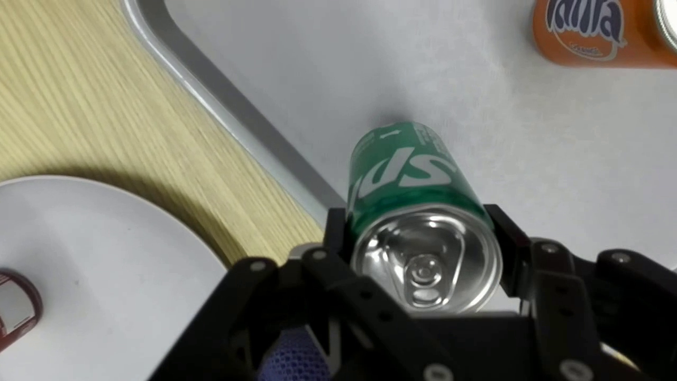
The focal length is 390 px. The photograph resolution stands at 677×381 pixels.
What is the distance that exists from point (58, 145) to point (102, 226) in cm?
6.5

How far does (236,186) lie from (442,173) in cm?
16.7

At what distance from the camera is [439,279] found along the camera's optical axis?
0.14m

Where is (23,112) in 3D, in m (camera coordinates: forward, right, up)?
(0.268, -0.221, 0.051)

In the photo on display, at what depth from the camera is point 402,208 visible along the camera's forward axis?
0.14 metres

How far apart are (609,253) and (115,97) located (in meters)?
0.29

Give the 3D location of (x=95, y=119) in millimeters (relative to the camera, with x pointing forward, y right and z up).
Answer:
(266, -170, 46)

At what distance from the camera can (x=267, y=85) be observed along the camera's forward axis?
0.814ft

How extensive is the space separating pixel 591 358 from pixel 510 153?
0.648ft

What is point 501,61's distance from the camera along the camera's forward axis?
235 millimetres

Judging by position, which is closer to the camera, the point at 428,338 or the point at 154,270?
the point at 428,338

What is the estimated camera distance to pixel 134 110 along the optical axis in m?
0.26

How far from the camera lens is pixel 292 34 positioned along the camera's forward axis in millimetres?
238

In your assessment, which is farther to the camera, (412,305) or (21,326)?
(21,326)

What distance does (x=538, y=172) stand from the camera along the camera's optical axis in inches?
9.98

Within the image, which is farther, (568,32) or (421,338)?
(568,32)

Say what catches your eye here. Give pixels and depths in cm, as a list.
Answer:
- can (408, 169): 15.6 cm

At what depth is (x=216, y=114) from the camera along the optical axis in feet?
0.79
